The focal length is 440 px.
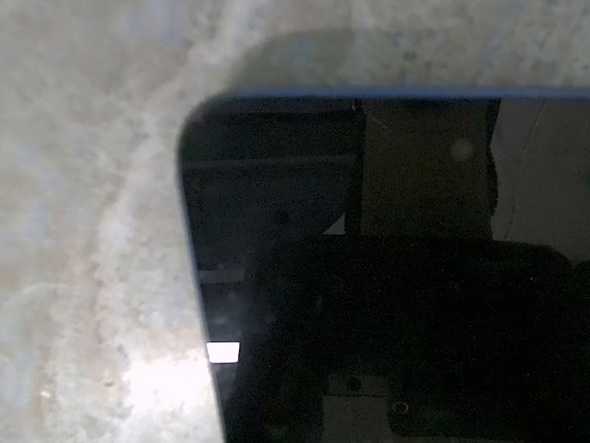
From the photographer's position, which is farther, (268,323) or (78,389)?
(78,389)

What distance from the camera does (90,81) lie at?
0.082 m

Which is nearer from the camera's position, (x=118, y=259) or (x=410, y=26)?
(x=410, y=26)

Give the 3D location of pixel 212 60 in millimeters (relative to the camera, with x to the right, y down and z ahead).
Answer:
(-12, -24, 76)

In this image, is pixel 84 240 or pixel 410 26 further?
pixel 84 240

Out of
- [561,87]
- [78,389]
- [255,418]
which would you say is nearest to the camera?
[561,87]

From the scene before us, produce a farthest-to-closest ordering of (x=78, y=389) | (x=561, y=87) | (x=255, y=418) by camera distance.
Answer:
(x=78, y=389) → (x=255, y=418) → (x=561, y=87)

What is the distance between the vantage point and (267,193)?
0.227ft

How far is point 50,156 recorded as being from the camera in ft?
0.289

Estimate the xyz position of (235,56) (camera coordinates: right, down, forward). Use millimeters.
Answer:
(-8, -24, 75)

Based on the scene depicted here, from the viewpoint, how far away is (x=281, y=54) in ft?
0.239

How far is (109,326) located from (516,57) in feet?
0.287

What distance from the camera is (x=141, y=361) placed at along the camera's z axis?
97mm

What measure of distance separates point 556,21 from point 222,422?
0.086 meters

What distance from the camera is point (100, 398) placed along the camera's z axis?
102mm

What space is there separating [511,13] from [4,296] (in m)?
0.103

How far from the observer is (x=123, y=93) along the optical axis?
3.21 inches

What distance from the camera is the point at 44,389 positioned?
0.104 metres

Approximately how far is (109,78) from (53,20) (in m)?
0.011

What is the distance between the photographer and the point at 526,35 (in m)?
0.062

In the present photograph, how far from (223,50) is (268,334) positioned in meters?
0.044

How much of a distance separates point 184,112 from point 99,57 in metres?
0.015

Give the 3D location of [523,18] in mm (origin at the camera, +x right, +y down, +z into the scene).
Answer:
(35, -29, 61)
